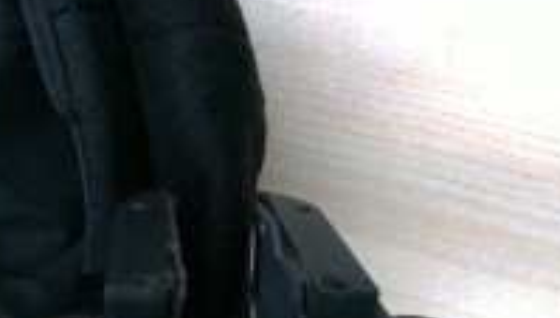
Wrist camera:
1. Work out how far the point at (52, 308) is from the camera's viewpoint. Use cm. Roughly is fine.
About 9 centimetres
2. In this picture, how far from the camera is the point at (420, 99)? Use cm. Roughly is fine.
About 15 centimetres
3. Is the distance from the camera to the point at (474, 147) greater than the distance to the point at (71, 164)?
Yes
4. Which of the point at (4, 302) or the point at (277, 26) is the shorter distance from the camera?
The point at (4, 302)
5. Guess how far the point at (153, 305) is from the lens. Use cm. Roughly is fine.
About 7 centimetres
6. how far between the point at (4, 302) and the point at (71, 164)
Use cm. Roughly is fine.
About 3 centimetres
